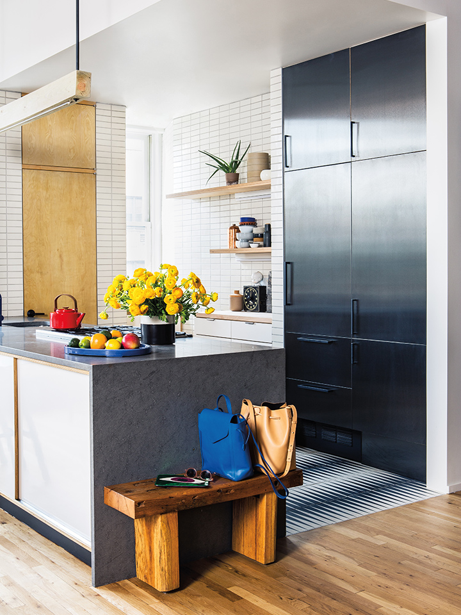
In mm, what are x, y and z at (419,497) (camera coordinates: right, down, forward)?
(1089, 1097, 3904)

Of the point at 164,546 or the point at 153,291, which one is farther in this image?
the point at 153,291

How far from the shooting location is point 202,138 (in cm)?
669

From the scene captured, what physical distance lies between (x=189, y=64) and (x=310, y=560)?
359 cm

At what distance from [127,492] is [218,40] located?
3099 millimetres

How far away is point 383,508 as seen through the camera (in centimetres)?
370

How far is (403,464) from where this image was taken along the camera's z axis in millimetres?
4270

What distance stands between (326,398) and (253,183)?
6.38 ft

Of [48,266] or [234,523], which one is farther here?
[48,266]

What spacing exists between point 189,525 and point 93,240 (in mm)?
3574

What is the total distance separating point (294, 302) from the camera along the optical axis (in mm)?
5043

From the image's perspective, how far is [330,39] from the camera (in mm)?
4383

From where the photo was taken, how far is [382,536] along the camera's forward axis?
130 inches

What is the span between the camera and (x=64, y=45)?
4.64 metres

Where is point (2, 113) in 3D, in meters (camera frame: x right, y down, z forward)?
(-1.34, -1.14, 3.97)

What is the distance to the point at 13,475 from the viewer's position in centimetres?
339

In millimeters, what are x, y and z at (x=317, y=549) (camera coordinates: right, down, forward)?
(400, 1115, 3117)

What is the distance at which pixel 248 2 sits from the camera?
381 cm

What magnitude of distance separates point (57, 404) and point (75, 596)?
2.59 feet

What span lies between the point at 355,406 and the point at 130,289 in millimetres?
2017

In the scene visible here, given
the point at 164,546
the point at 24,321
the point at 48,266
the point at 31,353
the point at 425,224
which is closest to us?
the point at 164,546

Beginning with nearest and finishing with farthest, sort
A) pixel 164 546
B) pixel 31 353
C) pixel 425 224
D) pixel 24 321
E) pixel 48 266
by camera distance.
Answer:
pixel 164 546 → pixel 31 353 → pixel 425 224 → pixel 24 321 → pixel 48 266

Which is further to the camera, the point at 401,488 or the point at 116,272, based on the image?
the point at 116,272
